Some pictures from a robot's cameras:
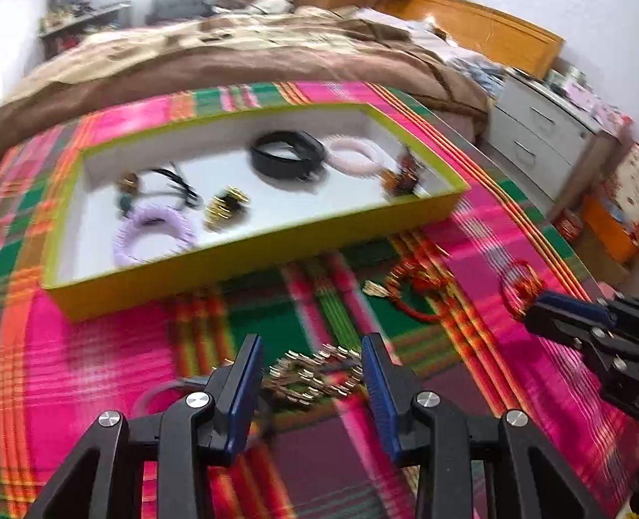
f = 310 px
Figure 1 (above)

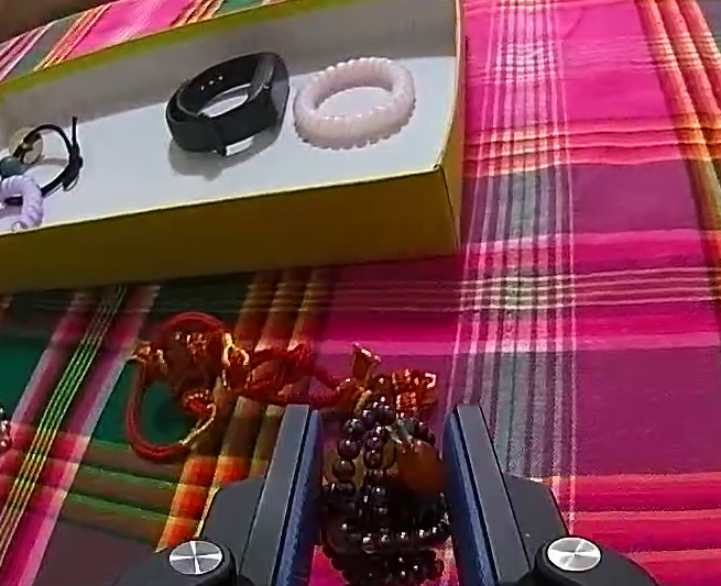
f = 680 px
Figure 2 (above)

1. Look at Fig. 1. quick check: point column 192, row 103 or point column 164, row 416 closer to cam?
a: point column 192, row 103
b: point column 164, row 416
b
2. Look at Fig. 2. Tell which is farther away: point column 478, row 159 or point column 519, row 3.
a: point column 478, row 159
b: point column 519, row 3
b
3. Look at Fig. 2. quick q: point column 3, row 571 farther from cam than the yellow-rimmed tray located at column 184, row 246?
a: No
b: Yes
a
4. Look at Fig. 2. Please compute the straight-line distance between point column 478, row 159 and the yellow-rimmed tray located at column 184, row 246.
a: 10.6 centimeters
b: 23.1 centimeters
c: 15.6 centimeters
a
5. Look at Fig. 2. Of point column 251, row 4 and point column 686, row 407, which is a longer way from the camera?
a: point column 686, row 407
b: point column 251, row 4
b
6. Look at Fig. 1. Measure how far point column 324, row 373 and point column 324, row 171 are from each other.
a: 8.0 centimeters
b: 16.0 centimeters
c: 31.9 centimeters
b
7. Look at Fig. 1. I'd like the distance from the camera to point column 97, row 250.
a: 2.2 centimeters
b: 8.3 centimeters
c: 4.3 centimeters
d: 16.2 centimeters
d
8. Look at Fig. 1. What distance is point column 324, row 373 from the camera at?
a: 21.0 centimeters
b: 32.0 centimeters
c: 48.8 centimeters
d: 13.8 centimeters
d
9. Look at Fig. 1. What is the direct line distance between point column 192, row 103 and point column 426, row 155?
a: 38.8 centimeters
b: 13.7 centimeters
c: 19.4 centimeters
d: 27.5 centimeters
d
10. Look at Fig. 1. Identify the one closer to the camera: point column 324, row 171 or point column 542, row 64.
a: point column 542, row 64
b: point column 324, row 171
b
